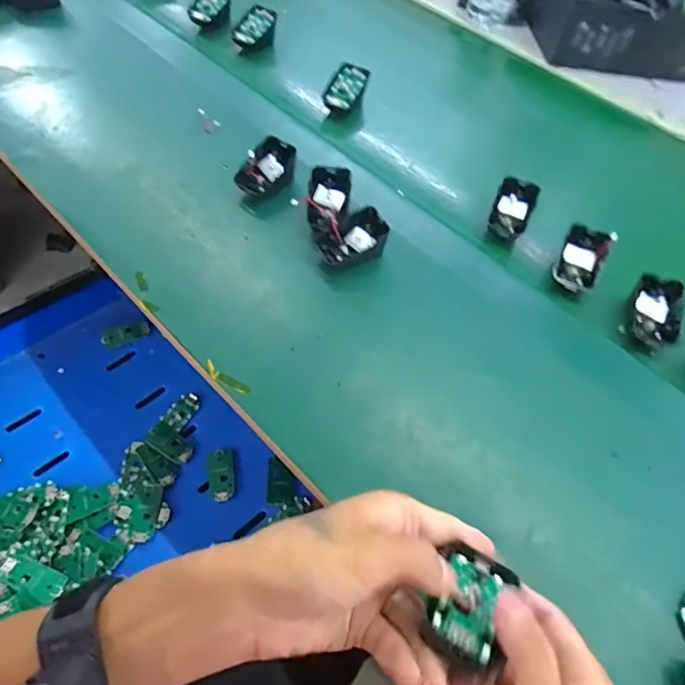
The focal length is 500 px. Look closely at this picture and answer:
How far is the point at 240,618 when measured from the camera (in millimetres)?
234

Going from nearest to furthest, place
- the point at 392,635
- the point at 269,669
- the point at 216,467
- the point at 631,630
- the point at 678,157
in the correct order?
the point at 392,635 < the point at 631,630 < the point at 269,669 < the point at 216,467 < the point at 678,157

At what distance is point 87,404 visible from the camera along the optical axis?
0.659 meters

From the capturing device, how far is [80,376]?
2.224 ft

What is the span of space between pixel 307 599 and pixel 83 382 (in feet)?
1.840

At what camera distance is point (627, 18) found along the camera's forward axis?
71.9cm

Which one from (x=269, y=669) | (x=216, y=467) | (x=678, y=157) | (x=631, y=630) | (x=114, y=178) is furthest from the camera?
(x=678, y=157)

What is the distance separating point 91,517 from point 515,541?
18.16 inches

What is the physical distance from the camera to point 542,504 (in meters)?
0.396

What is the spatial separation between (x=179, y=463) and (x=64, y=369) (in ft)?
0.705

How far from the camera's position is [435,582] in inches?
9.71

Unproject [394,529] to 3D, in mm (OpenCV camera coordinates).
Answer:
(27, 97, 261)

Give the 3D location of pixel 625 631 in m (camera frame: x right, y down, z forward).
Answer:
(0.200, 0.204, 0.356)

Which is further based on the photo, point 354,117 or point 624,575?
point 354,117

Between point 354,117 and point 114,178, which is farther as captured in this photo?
point 354,117

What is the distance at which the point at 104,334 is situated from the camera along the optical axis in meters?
0.701

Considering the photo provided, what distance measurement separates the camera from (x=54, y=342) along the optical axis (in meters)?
0.693

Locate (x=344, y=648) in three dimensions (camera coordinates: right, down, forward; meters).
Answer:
(0.001, 0.156, 0.257)

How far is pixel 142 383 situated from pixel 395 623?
52.5 centimetres

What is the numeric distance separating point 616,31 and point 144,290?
0.755 m

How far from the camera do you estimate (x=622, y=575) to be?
374 mm

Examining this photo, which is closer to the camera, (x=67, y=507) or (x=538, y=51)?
(x=67, y=507)

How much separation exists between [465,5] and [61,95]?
63.8 centimetres
